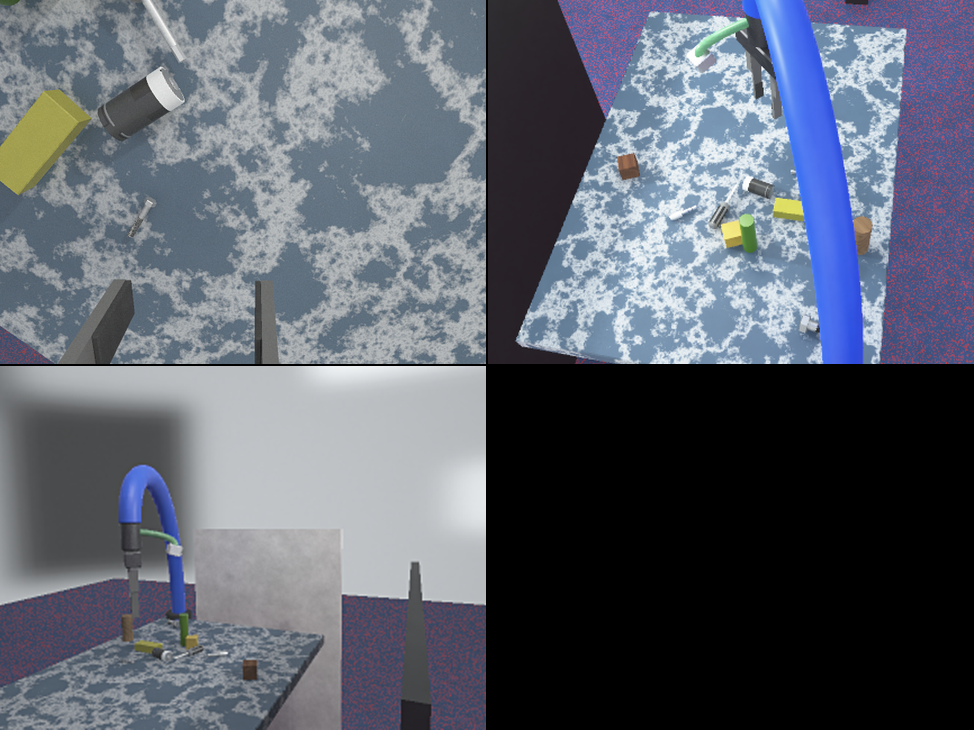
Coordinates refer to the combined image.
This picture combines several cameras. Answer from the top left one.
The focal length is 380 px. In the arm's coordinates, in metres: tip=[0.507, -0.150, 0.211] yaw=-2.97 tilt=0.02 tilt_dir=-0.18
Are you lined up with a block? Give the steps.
Block: pixel (39, 140)
Where the gripper would land: (226, 191)
Error right in the image: about -0.120 m
Error up in the image: about 0.040 m
Image right, in the arm's axes = (cos(yaw), sin(yaw)) = (cos(-2.97), sin(-2.97)) = (-0.985, -0.171)
Image up, in the arm's axes = (-sin(yaw), cos(yaw)) = (0.171, -0.985)
Move = error right * image right + error up * image up = -0.120 * (-0.985, -0.171) + 0.040 * (0.171, -0.985) = (0.125, -0.019) m
Target = tip + move = (0.507, -0.150) + (0.125, -0.019) = (0.632, -0.169) m
Length of the move = sqrt(0.125^2 + (-0.019)^2) = 0.126 m
Lined up (within 0.02 m)? 0.126 >= 0.02, so no
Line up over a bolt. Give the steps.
Bolt: pixel (142, 215)
Where the gripper would land: (226, 191)
Error right in the image: about -0.061 m
Error up in the image: about -0.018 m
Image right, in the arm's axes = (cos(yaw), sin(yaw)) = (cos(-2.97), sin(-2.97)) = (-0.985, -0.171)
Image up, in the arm's axes = (-sin(yaw), cos(yaw)) = (0.171, -0.985)
Move = error right * image right + error up * image up = -0.061 * (-0.985, -0.171) + (-0.018) * (0.171, -0.985) = (0.057, 0.028) m
Target = tip + move = (0.507, -0.150) + (0.057, 0.028) = (0.564, -0.122) m
Length of the move = sqrt(0.057^2 + 0.028^2) = 0.064 m
Lined up before moving (within 0.02 m)? 0.064 >= 0.02, so no
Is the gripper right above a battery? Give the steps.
Battery: pixel (140, 104)
Where the gripper would land: (226, 191)
Error right in the image: about -0.050 m
Error up in the image: about 0.063 m
Image right, in the arm's axes = (cos(yaw), sin(yaw)) = (cos(-2.97), sin(-2.97)) = (-0.985, -0.171)
Image up, in the arm's axes = (-sin(yaw), cos(yaw)) = (0.171, -0.985)
Move = error right * image right + error up * image up = -0.050 * (-0.985, -0.171) + 0.063 * (0.171, -0.985) = (0.060, -0.054) m
Target = tip + move = (0.507, -0.150) + (0.060, -0.054) = (0.567, -0.204) m
Length of the move = sqrt(0.060^2 + (-0.054)^2) = 0.081 m
Lined up (within 0.02 m)? 0.081 >= 0.02, so no
